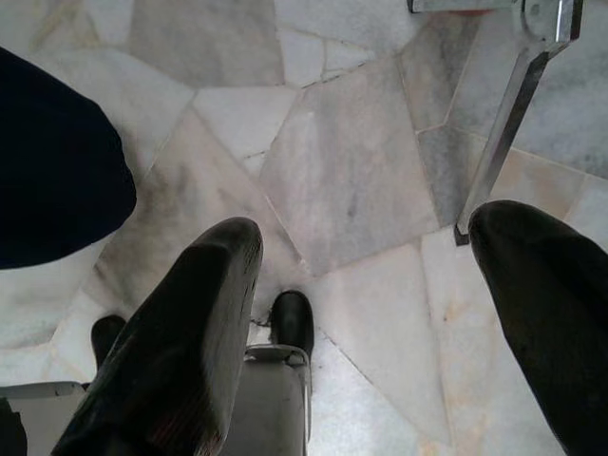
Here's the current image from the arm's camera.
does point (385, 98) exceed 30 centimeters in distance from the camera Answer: yep
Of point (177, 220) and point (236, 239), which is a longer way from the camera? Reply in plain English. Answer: Point (177, 220) is more distant.
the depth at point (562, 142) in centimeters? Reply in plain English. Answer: Roughly 62.8 centimeters from the viewpoint.
